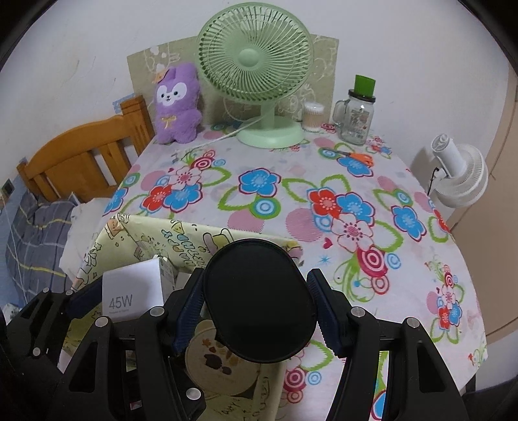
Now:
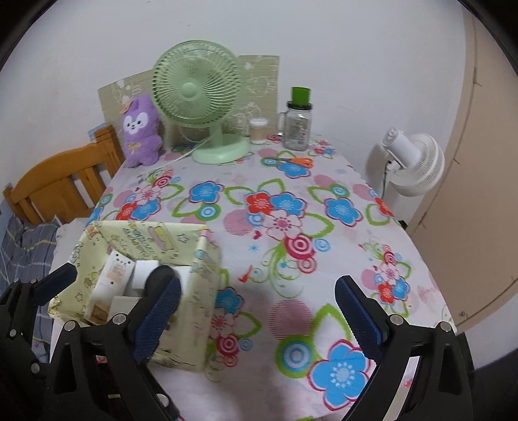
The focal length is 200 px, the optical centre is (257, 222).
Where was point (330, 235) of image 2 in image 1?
[400, 249]
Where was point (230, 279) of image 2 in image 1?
hidden
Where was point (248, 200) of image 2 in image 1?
[312, 198]
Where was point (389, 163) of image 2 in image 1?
[436, 169]
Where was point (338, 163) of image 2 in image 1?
[396, 165]
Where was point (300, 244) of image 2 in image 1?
[373, 259]
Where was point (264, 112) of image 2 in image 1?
[319, 97]
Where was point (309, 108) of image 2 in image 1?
[373, 100]
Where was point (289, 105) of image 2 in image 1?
[351, 94]
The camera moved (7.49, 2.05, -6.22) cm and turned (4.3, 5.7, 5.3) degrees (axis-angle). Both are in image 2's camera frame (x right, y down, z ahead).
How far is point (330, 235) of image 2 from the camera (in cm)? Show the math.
Same point in image 1: (400, 249)
Lens distortion: too large to triangulate
Estimated depth ≈ 33.2 cm
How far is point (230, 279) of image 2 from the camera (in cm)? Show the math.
Same point in image 1: hidden, so can't triangulate
Estimated depth ≈ 27.9 cm
